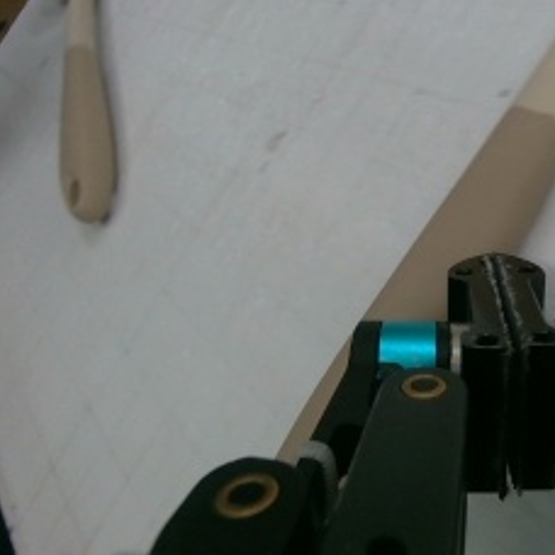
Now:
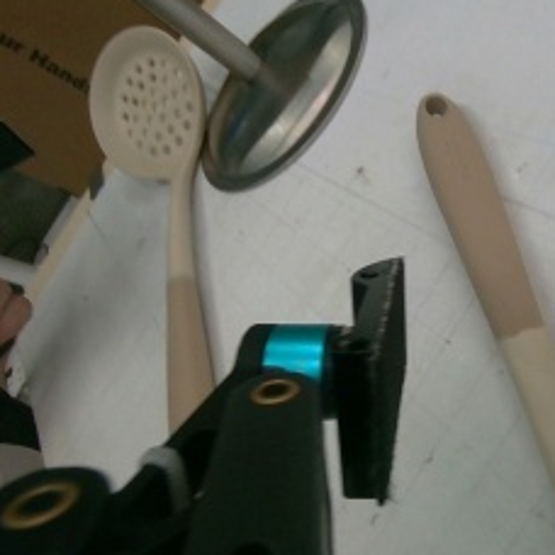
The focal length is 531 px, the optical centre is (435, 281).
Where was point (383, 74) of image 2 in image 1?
out of view
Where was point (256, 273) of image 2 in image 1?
[159, 35]
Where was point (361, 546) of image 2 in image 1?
[247, 197]
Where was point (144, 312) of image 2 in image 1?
[45, 114]
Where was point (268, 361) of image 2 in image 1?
on the gripper
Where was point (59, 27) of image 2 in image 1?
out of view
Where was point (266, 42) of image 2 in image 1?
out of view
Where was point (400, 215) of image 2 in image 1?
out of view
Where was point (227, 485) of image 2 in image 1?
on the gripper
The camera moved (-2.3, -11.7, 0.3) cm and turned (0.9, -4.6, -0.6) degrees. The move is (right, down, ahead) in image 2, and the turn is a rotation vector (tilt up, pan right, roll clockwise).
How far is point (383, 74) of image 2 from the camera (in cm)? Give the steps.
Match in image 1: out of view, so can't triangulate
Estimated depth ≈ 27.4 cm
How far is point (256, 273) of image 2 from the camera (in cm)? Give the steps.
Match in image 1: (159, 35)
Lens distortion: small
Corrected for the turn = (159, 35) rotated by (-0.9, 4.6, 0.6) degrees = (215, 51)
Parallax in y = 51 - 273 = -222 px
Pixels from centre = 51 - 281 = -230 px
Depth = (focal length * move down - pixels from centre * move ahead) / parallax = (531 * (-11.7) - (-230) * 0.3) / (-222) = (-6212.7 - (-69)) / (-222) = -6143.7 / (-222) = 27.7 cm
